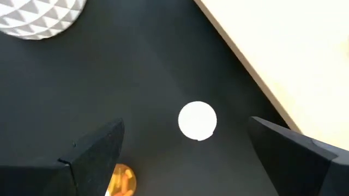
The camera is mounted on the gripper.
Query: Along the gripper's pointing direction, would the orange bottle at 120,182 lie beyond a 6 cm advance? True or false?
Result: False
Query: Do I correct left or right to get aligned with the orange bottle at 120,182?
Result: left
